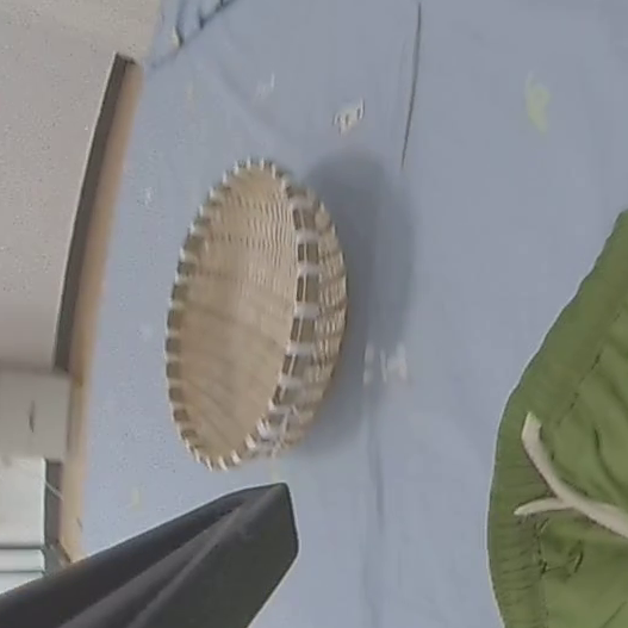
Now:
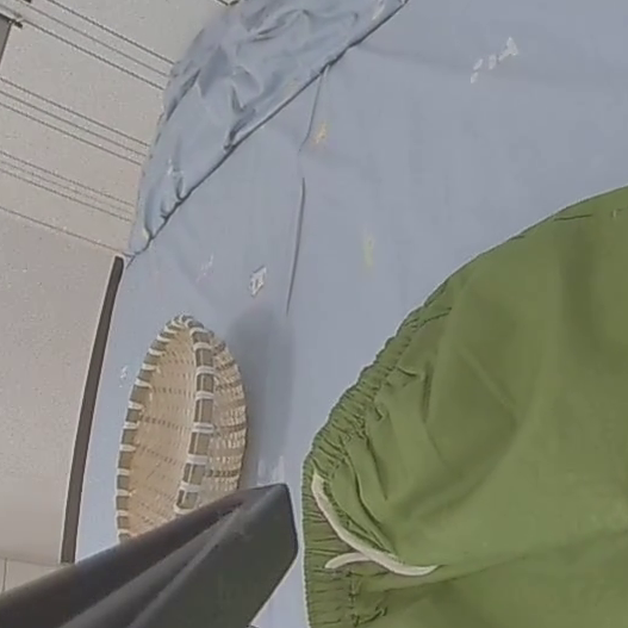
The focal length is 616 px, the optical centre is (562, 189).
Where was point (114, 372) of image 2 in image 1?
[138, 195]
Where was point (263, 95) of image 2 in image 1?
out of view
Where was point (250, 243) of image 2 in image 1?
[335, 68]
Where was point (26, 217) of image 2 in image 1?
[28, 11]
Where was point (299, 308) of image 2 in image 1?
[421, 161]
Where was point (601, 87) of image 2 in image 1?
out of view
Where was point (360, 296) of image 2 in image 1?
[527, 163]
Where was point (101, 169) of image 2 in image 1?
out of view
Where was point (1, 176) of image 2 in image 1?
out of view
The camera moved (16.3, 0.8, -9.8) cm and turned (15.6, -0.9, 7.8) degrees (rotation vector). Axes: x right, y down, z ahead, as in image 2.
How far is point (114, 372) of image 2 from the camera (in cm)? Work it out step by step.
Match in image 1: (138, 195)
Lens distortion: too large to triangulate
Estimated depth ≈ 102.7 cm
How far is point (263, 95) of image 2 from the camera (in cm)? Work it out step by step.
Match in image 1: out of view, so can't triangulate
Estimated depth ≈ 87.0 cm
